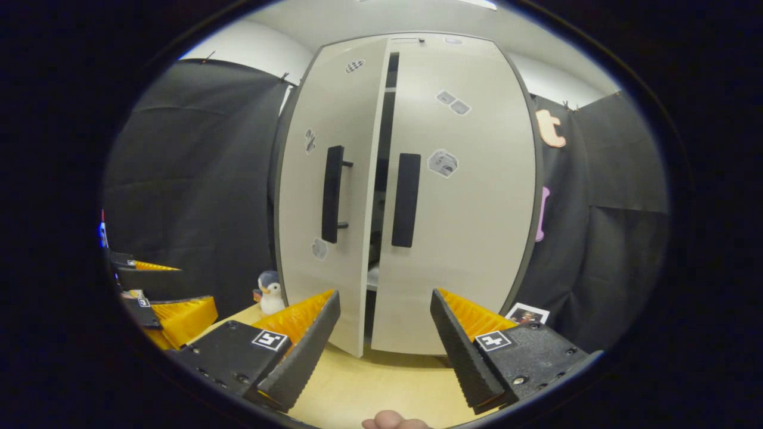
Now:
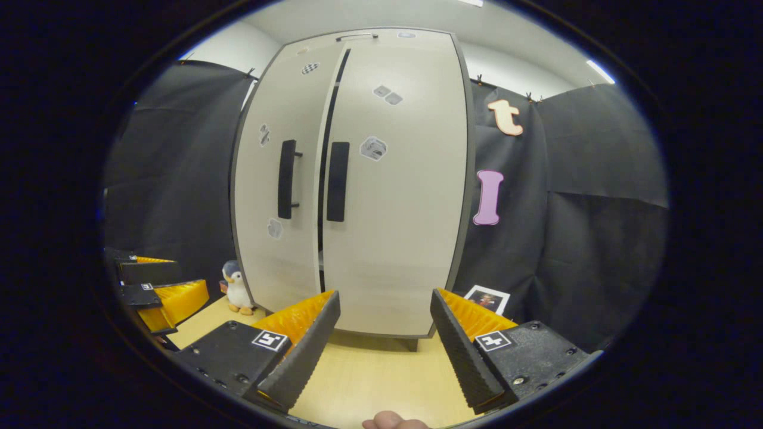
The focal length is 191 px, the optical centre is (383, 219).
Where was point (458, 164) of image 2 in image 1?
[528, 179]
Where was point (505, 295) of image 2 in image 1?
[545, 313]
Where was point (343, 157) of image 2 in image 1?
[413, 171]
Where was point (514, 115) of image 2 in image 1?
[556, 126]
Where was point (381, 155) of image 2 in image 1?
[451, 171]
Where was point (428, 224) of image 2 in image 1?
[496, 246]
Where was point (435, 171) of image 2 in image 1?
[506, 190]
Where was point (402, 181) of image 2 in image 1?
[474, 199]
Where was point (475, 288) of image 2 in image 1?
[517, 306]
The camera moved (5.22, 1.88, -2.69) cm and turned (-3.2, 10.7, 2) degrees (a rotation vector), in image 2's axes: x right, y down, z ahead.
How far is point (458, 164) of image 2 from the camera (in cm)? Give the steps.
Match in image 1: (528, 179)
Lens distortion: too large to triangulate
Depth ≈ 30.0 cm
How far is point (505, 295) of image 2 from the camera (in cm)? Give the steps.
Match in image 1: (545, 313)
Lens distortion: too large to triangulate
Depth ≈ 59.5 cm
